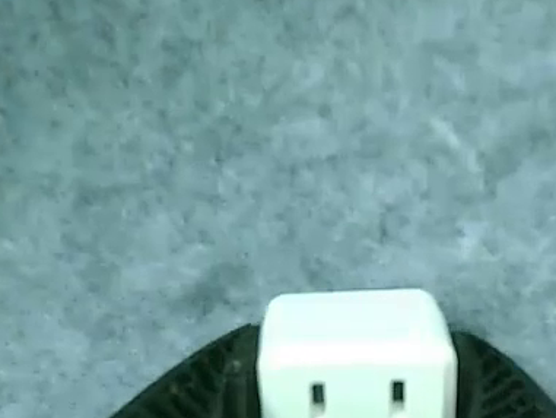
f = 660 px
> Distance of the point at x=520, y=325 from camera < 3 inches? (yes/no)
no
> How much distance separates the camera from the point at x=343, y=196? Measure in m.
0.119
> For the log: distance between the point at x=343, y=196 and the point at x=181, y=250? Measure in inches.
1.4
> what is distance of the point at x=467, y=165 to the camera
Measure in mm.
110
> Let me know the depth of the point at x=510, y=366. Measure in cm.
10.5
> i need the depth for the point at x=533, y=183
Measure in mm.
106
